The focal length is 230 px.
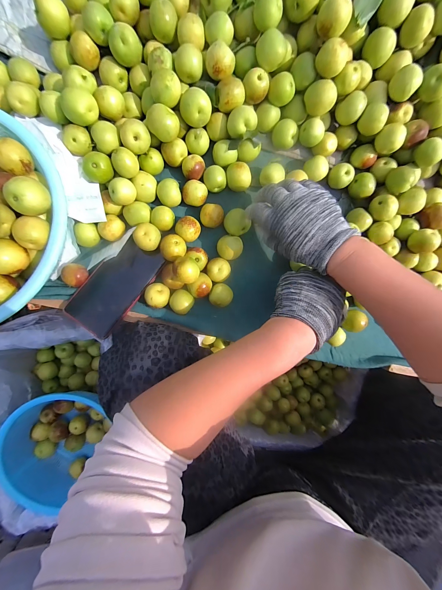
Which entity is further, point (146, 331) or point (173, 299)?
point (173, 299)

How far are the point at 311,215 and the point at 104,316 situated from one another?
1.022ft

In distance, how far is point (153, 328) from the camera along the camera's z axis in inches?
12.54

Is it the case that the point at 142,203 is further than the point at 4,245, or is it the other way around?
the point at 142,203

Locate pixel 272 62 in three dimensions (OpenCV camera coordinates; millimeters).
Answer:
(65, -297, 298)

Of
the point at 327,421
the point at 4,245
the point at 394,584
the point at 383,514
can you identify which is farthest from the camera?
the point at 327,421

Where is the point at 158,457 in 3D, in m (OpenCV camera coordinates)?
(-0.057, 0.149, 0.214)

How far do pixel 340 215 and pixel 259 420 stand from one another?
1.680ft

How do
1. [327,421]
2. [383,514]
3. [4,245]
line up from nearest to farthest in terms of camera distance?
[4,245] < [383,514] < [327,421]

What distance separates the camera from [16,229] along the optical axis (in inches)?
9.90

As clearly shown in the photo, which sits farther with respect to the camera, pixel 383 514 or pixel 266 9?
pixel 383 514

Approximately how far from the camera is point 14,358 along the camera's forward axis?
525 millimetres

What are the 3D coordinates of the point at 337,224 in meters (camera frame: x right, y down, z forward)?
(0.132, -0.080, 0.265)

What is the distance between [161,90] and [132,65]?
6.4cm

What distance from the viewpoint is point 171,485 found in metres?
0.207

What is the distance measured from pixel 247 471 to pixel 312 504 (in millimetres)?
105

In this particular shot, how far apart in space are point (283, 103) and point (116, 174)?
25.4 centimetres

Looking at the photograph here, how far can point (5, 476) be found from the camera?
0.507 meters

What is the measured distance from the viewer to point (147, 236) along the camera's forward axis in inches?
12.89

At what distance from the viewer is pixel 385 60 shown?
315 millimetres

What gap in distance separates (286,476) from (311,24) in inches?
26.72

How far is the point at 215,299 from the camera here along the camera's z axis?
350 mm

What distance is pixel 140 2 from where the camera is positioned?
11.83 inches
